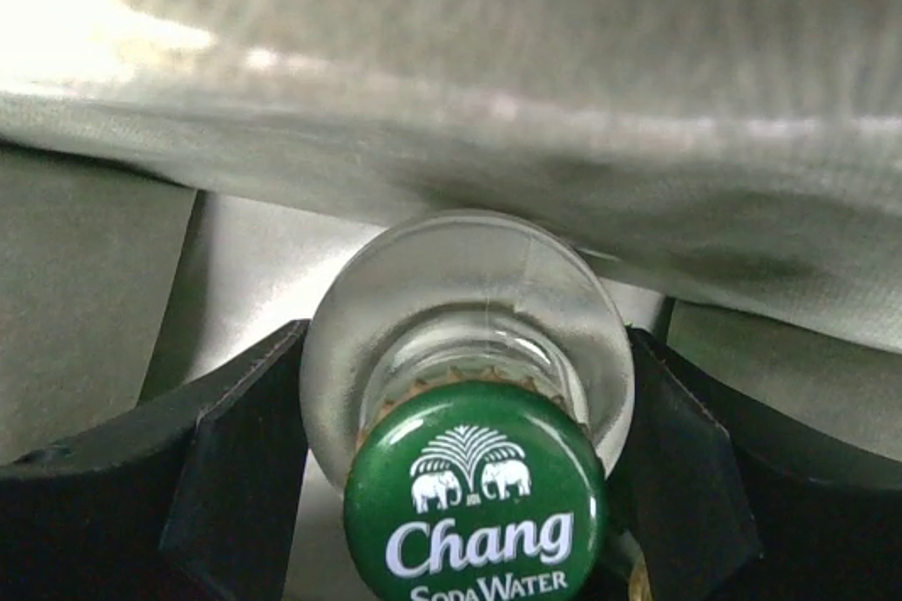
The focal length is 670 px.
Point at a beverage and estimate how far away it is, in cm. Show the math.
Location: (500, 308)
Edges: (305, 424), (627, 424)
Apparent size = 627 - 305 = 322 px
True size: about 5.5 cm
Depth = focal length * true size / apparent size = 670 * 5.5 / 322 = 11.4 cm
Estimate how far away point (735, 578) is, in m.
0.075
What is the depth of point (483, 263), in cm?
11.0
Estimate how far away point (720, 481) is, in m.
0.080
